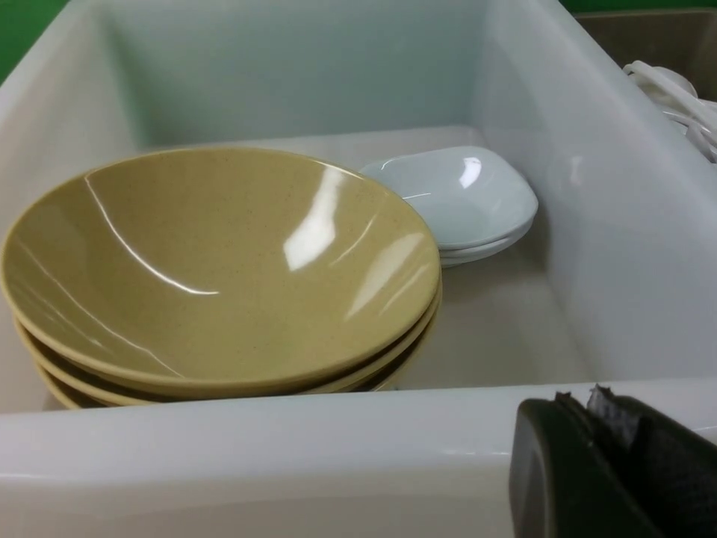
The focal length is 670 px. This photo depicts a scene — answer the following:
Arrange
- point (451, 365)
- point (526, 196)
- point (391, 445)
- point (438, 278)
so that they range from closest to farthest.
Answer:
point (391, 445) → point (438, 278) → point (451, 365) → point (526, 196)

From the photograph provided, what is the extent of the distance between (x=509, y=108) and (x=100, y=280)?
37.2cm

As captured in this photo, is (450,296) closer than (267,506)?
No

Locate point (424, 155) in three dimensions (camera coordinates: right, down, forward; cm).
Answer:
(5.4, -9.3, 55.7)

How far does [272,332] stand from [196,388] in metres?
0.140

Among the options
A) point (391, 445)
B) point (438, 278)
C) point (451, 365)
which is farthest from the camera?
point (451, 365)

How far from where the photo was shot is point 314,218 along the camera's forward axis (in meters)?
0.436

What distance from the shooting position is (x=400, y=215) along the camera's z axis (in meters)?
0.401

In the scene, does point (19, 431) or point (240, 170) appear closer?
point (19, 431)

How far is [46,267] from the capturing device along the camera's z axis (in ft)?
1.145

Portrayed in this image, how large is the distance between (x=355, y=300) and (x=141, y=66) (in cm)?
37.8

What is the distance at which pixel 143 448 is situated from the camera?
8.63 inches

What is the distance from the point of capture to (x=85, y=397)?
0.300 metres

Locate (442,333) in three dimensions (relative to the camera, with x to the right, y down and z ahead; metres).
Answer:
(0.056, 0.043, 0.453)

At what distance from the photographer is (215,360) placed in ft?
1.280

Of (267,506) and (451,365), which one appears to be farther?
(451,365)

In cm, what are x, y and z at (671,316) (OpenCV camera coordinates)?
(15.3, 2.3, 34.2)

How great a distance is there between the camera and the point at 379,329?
1.150 feet

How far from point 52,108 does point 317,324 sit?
0.861ft

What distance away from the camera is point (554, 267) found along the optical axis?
0.492 meters

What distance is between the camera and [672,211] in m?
0.342

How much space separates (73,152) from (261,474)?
1.256ft

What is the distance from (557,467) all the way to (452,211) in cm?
44.8
